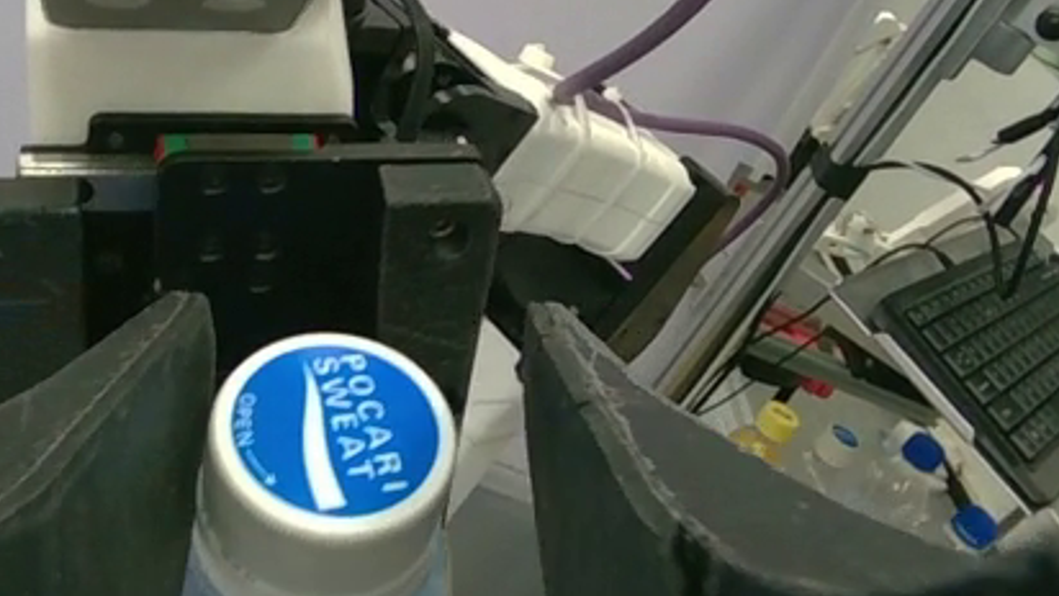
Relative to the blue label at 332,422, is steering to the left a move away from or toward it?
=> toward
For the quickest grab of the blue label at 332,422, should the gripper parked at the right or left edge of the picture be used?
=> left
